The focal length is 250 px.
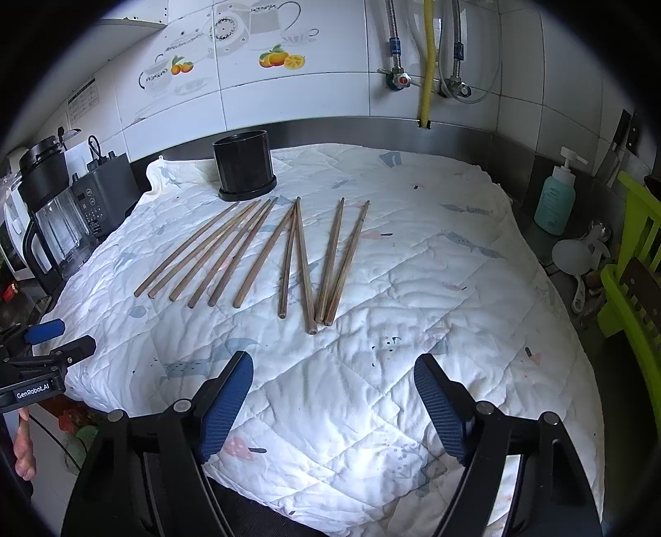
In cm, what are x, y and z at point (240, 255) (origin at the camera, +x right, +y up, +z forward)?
(-10.6, 3.5, 28.0)

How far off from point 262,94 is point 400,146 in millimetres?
327

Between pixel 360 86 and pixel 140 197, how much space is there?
0.594 metres

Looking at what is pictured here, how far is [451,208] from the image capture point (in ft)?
1.141

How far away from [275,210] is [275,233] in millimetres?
78

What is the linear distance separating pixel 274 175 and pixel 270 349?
42.2 cm

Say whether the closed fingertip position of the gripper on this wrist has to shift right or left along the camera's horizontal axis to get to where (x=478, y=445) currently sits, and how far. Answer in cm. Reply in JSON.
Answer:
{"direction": "right", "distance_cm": 4.0}

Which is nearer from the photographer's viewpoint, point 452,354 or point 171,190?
point 452,354

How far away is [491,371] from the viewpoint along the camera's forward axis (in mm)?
157

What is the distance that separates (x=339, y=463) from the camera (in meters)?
0.153

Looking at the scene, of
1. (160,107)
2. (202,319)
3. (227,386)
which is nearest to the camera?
(227,386)

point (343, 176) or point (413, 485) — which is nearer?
point (413, 485)

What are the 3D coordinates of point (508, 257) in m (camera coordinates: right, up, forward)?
(0.220, 0.034, 0.260)

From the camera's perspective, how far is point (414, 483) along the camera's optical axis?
146mm

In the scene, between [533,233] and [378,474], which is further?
[533,233]

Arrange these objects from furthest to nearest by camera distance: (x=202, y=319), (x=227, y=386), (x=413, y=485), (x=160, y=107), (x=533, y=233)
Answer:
(x=160, y=107), (x=533, y=233), (x=202, y=319), (x=413, y=485), (x=227, y=386)

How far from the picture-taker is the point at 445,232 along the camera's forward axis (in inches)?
11.74

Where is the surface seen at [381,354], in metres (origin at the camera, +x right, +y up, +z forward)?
(0.036, -0.051, 0.178)

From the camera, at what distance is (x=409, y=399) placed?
0.156 meters

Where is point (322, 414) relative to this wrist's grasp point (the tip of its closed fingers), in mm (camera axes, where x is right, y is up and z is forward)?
(-7, -51, 27)

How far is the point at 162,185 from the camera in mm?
500

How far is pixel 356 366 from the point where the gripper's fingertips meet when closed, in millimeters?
54

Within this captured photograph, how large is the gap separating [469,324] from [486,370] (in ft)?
0.148

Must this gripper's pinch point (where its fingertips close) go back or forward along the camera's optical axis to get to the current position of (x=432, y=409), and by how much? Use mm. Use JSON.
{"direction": "back", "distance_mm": 42}

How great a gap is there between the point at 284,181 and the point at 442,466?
0.496 meters

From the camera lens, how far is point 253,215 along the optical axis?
1.187 feet

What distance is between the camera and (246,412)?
0.521ft
